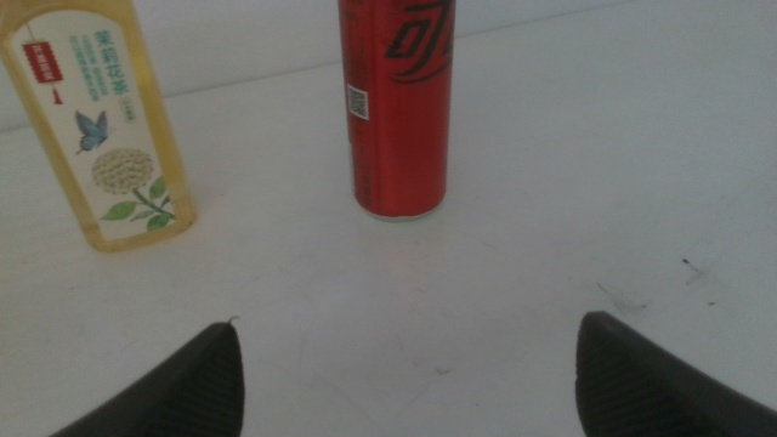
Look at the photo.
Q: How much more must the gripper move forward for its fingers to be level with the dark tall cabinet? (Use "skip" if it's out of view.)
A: skip
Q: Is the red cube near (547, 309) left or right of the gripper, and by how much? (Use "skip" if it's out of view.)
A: skip
